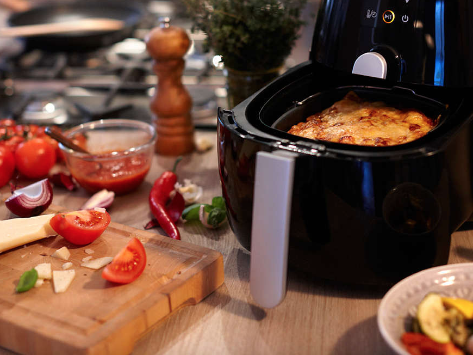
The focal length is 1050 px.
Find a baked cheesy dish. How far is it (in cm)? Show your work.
Pixel: (365, 124)
Endpoints: (293, 126), (435, 124)
Apparent size = sqrt((435 - 293)^2 + (126 - 124)^2) = 142 px
Real size: about 14.7 cm
Depth = focal length * real size / apparent size = 1050 * 14.7 / 142 = 108.7 cm
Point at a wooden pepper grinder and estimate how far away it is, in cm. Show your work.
Pixel: (171, 90)
Endpoints: (166, 18), (175, 154)
Apparent size = sqrt((175 - 166)^2 + (154 - 18)^2) = 136 px
Real size: about 17.4 cm
Depth = focal length * real size / apparent size = 1050 * 17.4 / 136 = 134.3 cm
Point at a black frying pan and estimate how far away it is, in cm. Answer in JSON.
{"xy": [69, 14], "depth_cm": 193.0}
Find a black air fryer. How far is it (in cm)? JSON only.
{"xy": [418, 56], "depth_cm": 108.1}
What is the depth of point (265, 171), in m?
0.95
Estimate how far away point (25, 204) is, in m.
1.17
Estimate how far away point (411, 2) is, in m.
1.08
